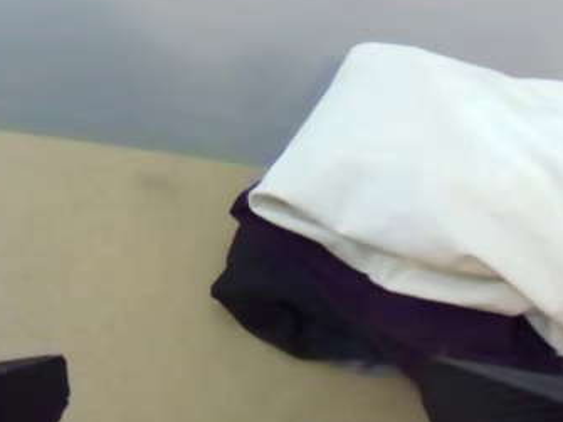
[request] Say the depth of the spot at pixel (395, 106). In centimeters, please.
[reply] About 33.3 cm from the camera.
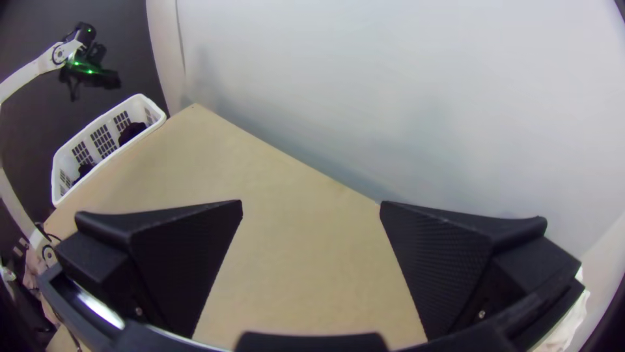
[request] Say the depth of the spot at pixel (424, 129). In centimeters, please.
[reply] About 45.3 cm from the camera.
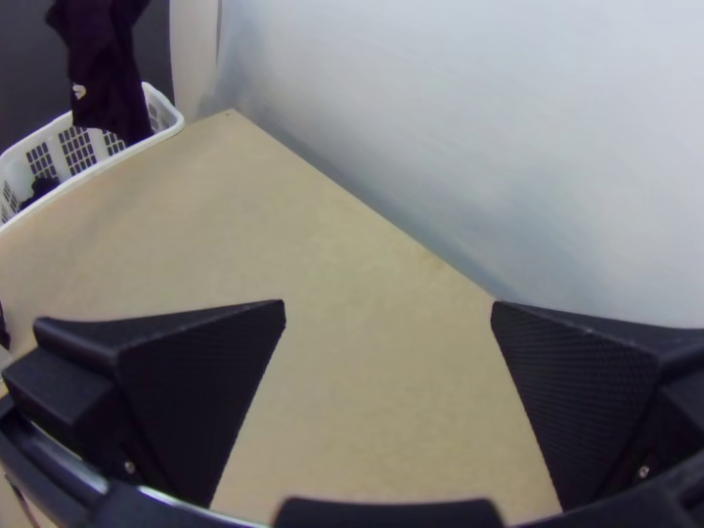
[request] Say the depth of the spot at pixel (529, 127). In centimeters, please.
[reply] About 42.5 cm from the camera.
